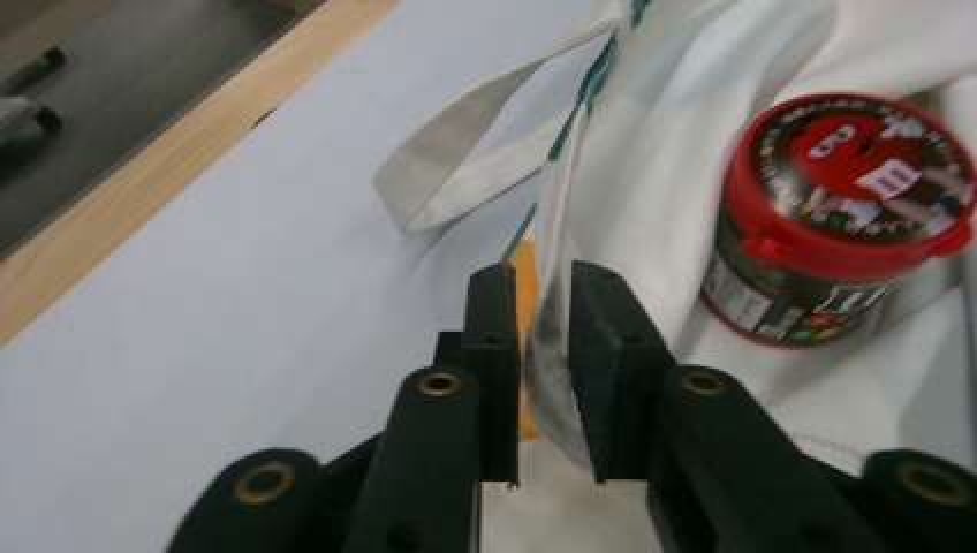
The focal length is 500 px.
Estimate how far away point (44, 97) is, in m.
1.50
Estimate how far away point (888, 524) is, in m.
0.06
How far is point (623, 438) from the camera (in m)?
0.08
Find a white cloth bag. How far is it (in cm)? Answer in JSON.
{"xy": [703, 61], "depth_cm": 21.8}
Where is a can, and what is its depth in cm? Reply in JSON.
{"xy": [846, 208], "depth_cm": 14.2}
